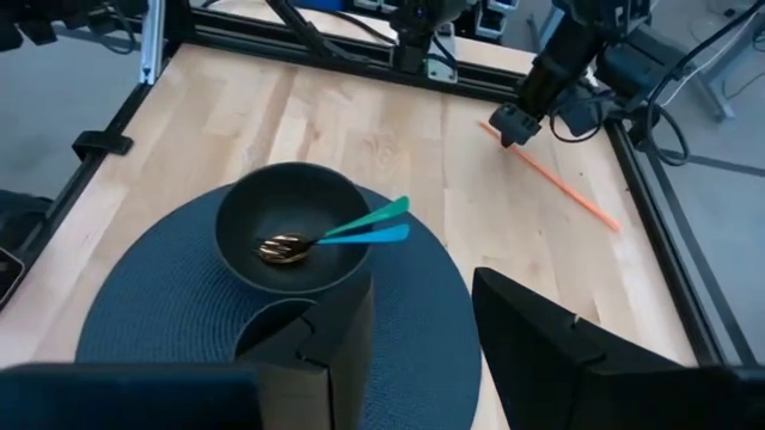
How far must I push the gripper forward so the fingertips line up with the green handle at (397, 208)? Answer in a sentence. -> Measured along the approach axis, the fingertips are short of the green handle at (397, 208) by 0.251 m.
fingers to the bowl at (293, 197) how far
Answer in a sentence. -> Distance from the claw tips to the bowl at (293, 197) is estimated at 0.336 m.
